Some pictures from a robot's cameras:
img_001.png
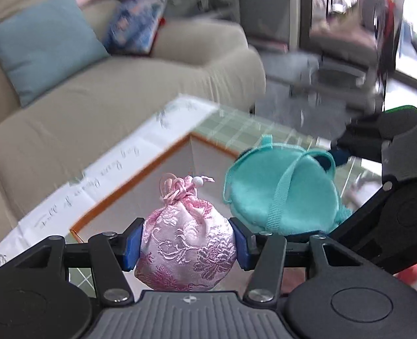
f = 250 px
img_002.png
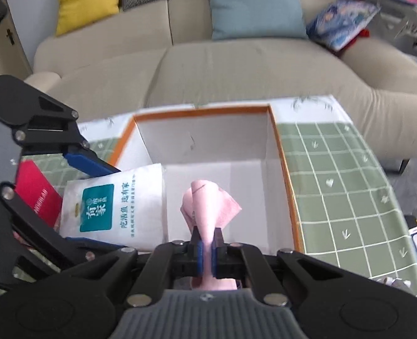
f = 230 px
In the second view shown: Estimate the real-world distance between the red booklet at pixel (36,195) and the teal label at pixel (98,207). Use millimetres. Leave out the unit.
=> 258
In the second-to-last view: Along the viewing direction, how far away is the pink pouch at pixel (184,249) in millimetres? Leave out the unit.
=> 110
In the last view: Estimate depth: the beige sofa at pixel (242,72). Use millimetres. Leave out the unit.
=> 644
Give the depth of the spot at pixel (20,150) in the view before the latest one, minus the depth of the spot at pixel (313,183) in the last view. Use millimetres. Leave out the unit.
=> 170
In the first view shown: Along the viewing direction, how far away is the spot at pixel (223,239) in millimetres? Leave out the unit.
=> 116
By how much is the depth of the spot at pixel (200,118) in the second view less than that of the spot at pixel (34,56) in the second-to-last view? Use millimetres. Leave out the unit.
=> 346
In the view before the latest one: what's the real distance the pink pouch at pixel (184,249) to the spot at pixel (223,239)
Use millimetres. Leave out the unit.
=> 19
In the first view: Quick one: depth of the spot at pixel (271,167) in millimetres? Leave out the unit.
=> 188
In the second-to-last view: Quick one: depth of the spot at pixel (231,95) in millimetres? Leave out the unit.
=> 823
